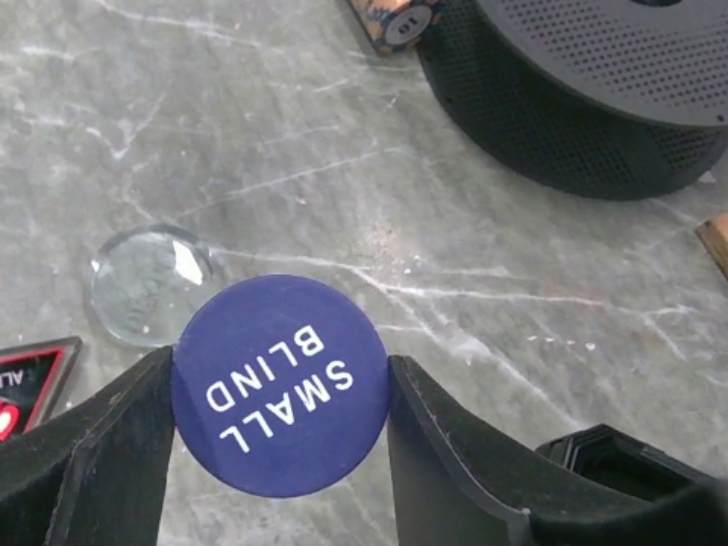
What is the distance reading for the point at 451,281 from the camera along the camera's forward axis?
0.326 metres

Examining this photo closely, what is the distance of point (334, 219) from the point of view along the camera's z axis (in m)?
0.326

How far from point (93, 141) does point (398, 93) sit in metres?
0.164

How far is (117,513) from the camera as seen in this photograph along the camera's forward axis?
0.300 ft

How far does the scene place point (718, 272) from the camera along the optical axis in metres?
0.362

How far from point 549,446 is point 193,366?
180 millimetres

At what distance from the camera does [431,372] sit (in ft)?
0.999

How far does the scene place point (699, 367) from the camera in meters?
0.335

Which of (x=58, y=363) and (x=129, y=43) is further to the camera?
(x=129, y=43)

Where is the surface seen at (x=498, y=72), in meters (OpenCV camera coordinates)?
(0.075, -0.114, 0.384)

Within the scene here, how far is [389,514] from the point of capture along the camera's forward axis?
0.275m

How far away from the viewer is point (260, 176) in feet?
1.075

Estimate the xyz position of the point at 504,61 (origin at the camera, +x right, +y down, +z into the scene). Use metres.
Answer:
(0.079, -0.121, 0.388)

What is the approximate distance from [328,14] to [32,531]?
0.362m

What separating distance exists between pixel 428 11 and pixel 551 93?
81 millimetres

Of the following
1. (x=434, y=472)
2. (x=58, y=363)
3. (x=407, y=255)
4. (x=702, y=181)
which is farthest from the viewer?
(x=702, y=181)

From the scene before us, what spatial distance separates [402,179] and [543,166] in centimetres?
7.6

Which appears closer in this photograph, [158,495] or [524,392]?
[158,495]

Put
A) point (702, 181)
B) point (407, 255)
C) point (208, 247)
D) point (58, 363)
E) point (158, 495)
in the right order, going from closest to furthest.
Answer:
point (158, 495)
point (58, 363)
point (208, 247)
point (407, 255)
point (702, 181)

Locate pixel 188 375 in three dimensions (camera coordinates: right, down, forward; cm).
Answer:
(-3.6, 2.1, 13.3)

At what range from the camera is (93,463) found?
82mm

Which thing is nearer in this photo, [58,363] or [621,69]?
[58,363]

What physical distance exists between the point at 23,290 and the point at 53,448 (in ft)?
0.731
